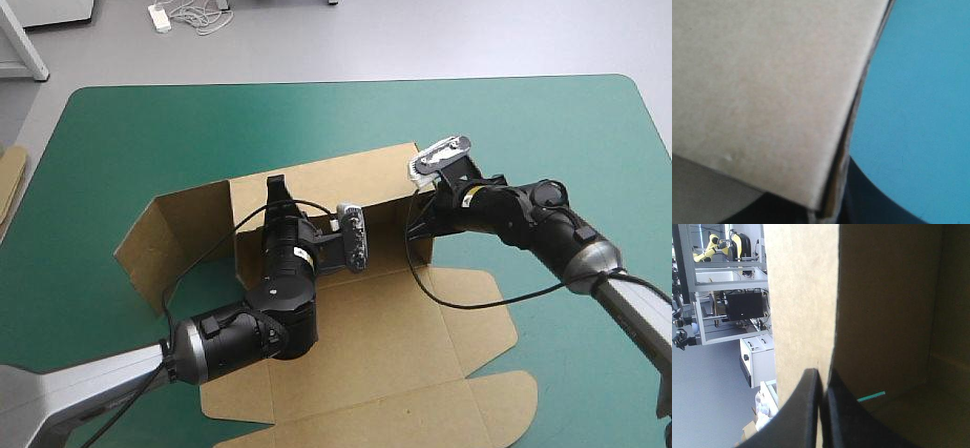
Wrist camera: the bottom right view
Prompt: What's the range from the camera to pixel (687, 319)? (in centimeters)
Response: The depth is 100.5 centimetres.

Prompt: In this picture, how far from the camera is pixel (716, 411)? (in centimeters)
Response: That's 146.0 centimetres.

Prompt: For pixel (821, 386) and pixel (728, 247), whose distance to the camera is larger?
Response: Pixel (728, 247) lies farther out.

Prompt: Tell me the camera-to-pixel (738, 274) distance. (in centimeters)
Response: 106.4 centimetres or so.

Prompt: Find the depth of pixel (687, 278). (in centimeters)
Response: It's 85.7 centimetres away.

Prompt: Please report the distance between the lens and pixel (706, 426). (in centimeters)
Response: Around 137.3 centimetres.

